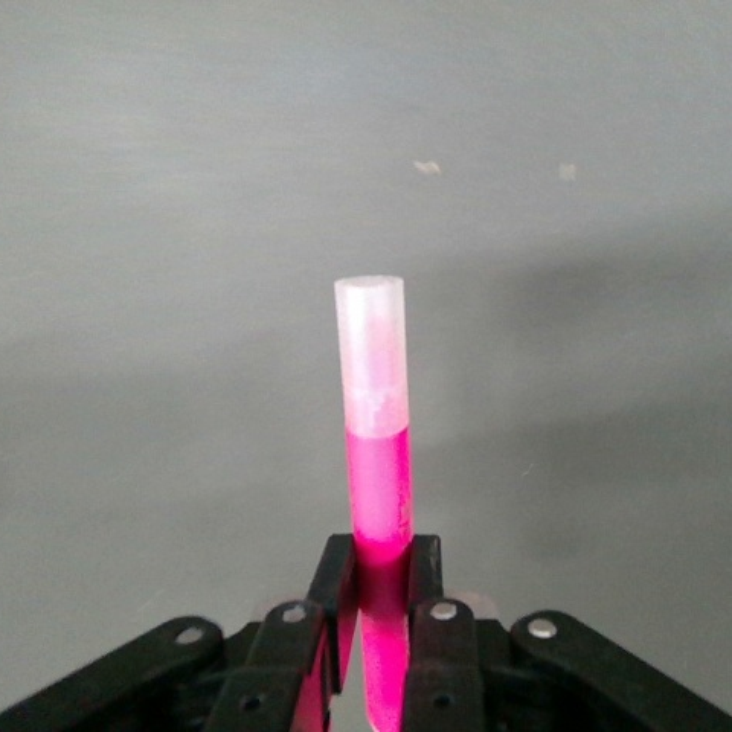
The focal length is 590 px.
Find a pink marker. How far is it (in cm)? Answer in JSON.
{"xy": [368, 301], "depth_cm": 13.1}
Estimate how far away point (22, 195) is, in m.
0.245
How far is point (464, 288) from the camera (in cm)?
25.3
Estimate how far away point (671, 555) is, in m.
0.290
